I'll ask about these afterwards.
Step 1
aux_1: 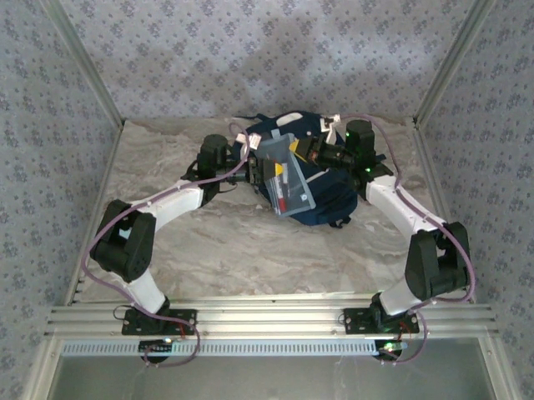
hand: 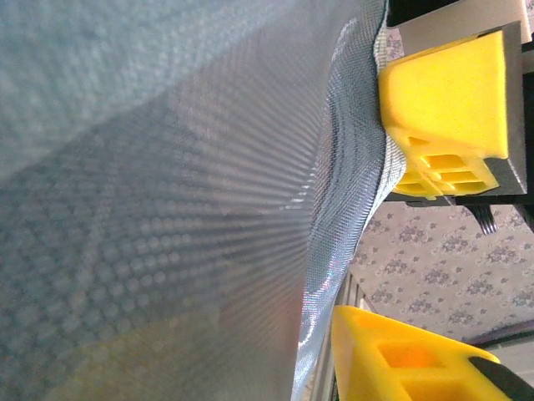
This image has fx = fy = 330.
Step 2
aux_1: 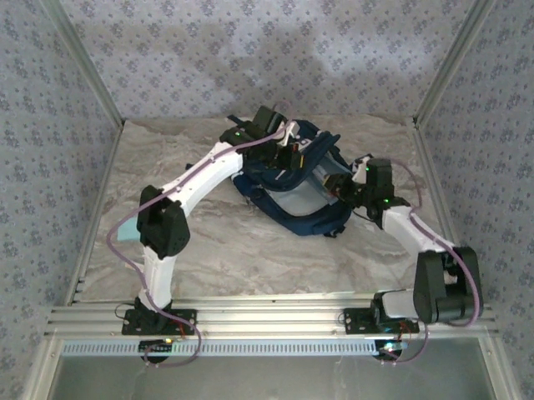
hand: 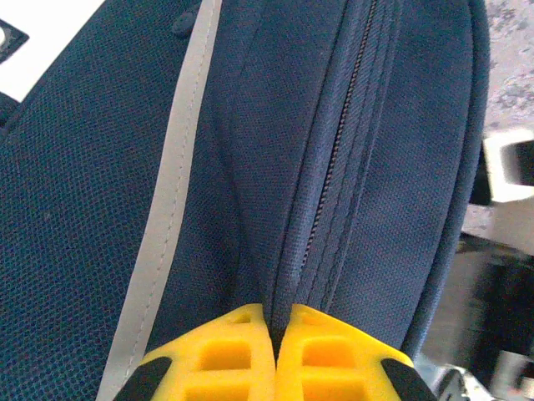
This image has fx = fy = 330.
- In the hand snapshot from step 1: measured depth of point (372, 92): 0.085 m
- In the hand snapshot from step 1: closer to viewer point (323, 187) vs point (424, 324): point (323, 187)
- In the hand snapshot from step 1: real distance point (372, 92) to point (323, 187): 0.029 m
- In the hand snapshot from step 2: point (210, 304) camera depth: 0.110 m
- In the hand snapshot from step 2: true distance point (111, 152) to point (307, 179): 0.084 m
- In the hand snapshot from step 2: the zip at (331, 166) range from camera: 0.086 m
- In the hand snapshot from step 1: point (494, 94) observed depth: 0.083 m
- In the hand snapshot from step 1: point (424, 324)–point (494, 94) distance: 0.787 m
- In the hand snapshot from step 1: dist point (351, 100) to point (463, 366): 0.061 m
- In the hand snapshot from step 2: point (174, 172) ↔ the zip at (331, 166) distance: 0.062 m
